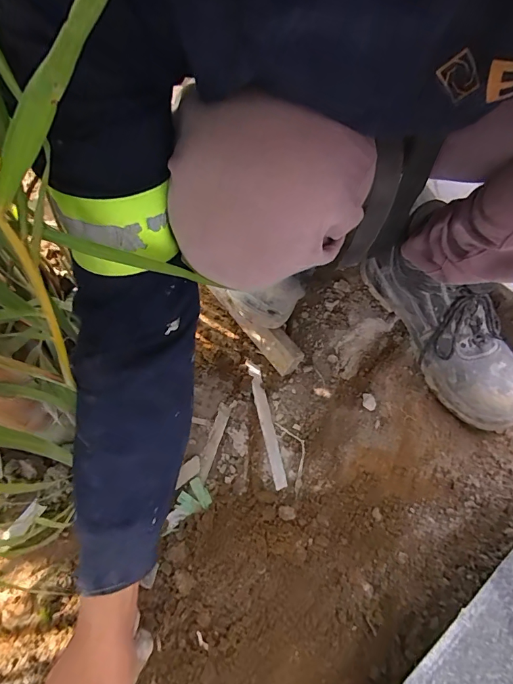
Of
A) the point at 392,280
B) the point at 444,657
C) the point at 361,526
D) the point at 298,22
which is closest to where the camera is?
the point at 298,22

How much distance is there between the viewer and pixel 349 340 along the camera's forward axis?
0.58 metres

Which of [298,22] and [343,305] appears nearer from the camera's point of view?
[298,22]

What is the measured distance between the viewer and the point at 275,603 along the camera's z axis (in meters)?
0.46

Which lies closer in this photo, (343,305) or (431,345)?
(431,345)

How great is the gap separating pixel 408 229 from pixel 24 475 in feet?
1.75

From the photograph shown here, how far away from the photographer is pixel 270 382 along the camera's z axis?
578mm

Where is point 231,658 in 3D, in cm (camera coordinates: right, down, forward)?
(-2.7, 33.1, 42.5)

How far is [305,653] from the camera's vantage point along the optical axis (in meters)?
0.44

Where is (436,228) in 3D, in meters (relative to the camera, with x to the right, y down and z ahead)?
(0.194, -0.122, 0.437)

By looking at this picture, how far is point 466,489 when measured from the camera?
50.1 centimetres

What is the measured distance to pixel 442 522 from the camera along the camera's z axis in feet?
1.60

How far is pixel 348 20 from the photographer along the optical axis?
19.7 centimetres

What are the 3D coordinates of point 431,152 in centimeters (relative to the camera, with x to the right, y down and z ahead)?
(16.9, -18.3, 39.2)

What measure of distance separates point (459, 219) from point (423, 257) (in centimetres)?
6.7

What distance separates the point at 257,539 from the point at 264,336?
0.26 metres

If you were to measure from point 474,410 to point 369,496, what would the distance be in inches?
6.65

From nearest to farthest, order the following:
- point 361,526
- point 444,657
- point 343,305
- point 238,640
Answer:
point 444,657, point 238,640, point 361,526, point 343,305

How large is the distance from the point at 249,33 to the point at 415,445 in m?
0.48

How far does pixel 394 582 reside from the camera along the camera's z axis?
0.46 meters

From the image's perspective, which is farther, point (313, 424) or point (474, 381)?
point (313, 424)

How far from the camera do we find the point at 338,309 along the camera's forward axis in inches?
23.99

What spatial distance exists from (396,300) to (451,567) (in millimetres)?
331
